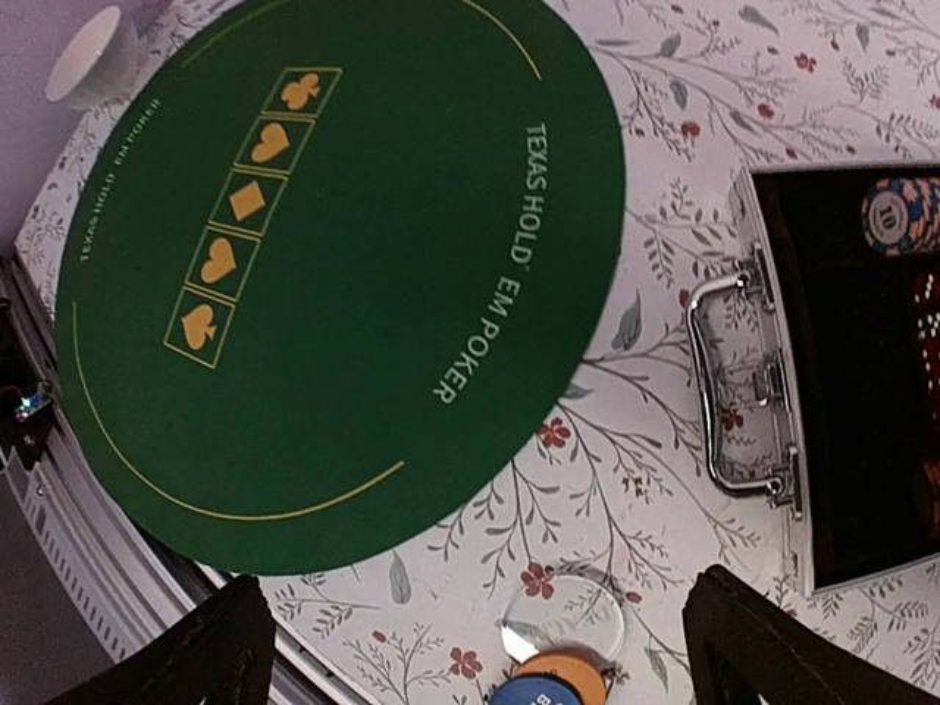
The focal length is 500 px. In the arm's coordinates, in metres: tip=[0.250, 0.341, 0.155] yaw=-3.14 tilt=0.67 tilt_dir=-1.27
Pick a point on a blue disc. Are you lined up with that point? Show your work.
Blue disc: pixel (526, 689)
Where the gripper would land if lowered vertically: (546, 512)
Gap right in the picture ≈ -0.008 m
Gap up in the picture ≈ -0.089 m
Picture right, in the arm's axes = (cos(yaw), sin(yaw)) = (cos(-3.14), sin(-3.14)) = (-1.000, -0.002)
Picture up, in the arm's axes = (-sin(yaw), cos(yaw)) = (0.002, -1.000)
Move = gap right × picture right + gap up × picture up = -0.008 × (-1.000, -0.002) + (-0.089) × (0.002, -1.000) = (0.008, 0.089) m
Target = tip + move = (0.250, 0.341) + (0.008, 0.089) = (0.258, 0.430) m
Distance to move = √(0.008² + 0.089²) = 0.089 m
Lined up (within 0.02 m)? 0.089 ≥ 0.02, so no
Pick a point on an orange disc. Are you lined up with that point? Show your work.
Orange disc: pixel (566, 667)
Where the gripper would land if lowered vertically: (546, 512)
Gap right in the picture ≈ 0.010 m
Gap up in the picture ≈ -0.078 m
Picture right, in the arm's axes = (cos(yaw), sin(yaw)) = (cos(-3.14), sin(-3.14)) = (-1.000, -0.002)
Picture up, in the arm's axes = (-sin(yaw), cos(yaw)) = (0.002, -1.000)
Move = gap right × picture right + gap up × picture up = 0.010 × (-1.000, -0.002) + (-0.078) × (0.002, -1.000) = (-0.010, 0.078) m
Target = tip + move = (0.250, 0.341) + (-0.010, 0.078) = (0.240, 0.419) m
Distance to move = √((-0.010)² + 0.078²) = 0.079 m
Lined up (within 0.02 m)? 0.079 ≥ 0.02, so no
